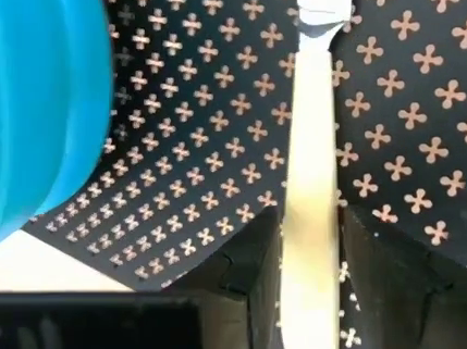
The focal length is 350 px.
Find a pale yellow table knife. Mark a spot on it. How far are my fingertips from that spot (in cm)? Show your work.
Where the fingertips would meet: pixel (309, 219), depth ≈ 10.9 cm
Pale yellow table knife: pixel (309, 308), depth ≈ 11.0 cm
Forward = object depth - fingertip depth = 11.0 - 10.9 = 0.1 cm
Right of the fingertips ≈ 0.0 cm
Down from the fingertips ≈ 2.9 cm
Straight-line distance = √(forward² + right² + down²) = √(0.1² + 0.0² + 2.9²) = 2.9 cm
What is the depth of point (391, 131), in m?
0.104
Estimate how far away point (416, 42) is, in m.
0.096
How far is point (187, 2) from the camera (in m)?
0.125
